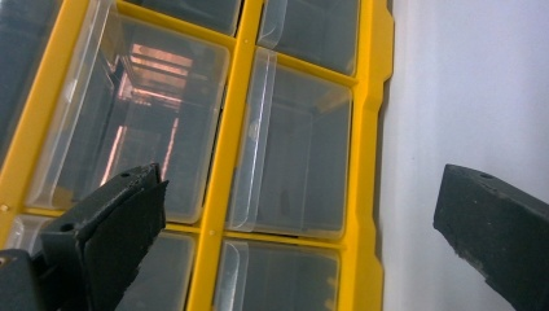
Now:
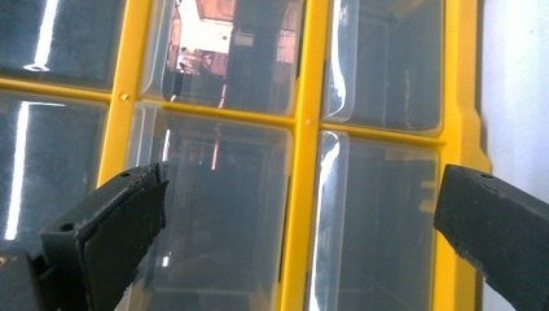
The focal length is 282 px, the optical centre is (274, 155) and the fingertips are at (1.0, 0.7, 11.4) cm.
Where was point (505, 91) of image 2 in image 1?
[395, 206]
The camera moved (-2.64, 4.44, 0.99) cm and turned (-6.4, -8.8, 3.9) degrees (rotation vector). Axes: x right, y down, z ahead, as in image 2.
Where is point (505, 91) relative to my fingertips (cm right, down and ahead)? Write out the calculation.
Match in image 1: (395, 206)
Lens distortion: small
Corrected for the turn = (395, 206) rotated by (6.4, 8.8, -3.9) degrees = (451, 166)
Parallax in y = 166 − 91 = 75 px
Pixels from centre = 166 − 155 = 11 px
Depth = (focal length × move down − pixels from centre × move ahead) / parallax = (282 × 4.44 − 11 × 0.99) / 75 = (1252.08 − 10.89) / 75 = 1241.19 / 75 = 16.5 cm
Right of the camera ≈ 13.7 cm
Down from the camera ≈ -3.8 cm
From the fingertips = (right, down, depth) − fingertips = (13.7, -3.8, 16.5) − (1.0, 0.7, 11.4) = (12.7, -4.5, 5.1) cm
Would the fingertips close on that exact spot? no
